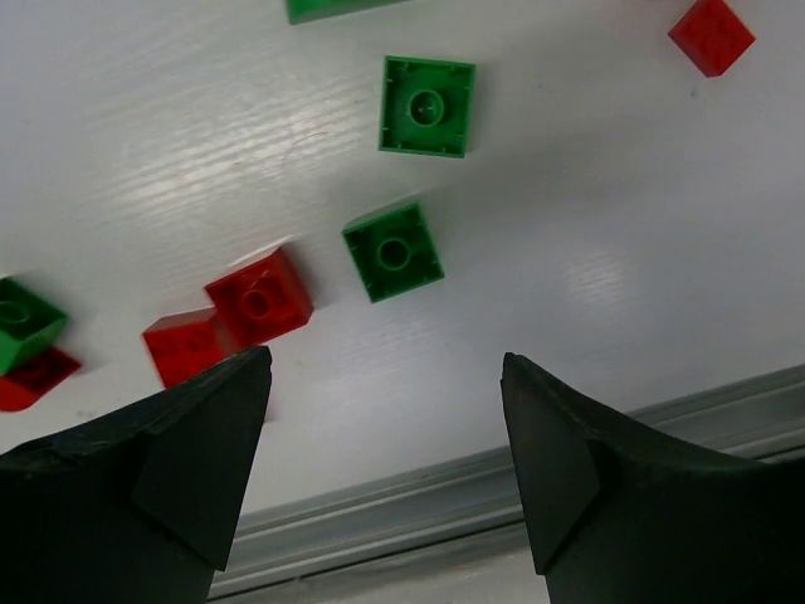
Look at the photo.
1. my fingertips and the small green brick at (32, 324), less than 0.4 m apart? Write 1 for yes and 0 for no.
1
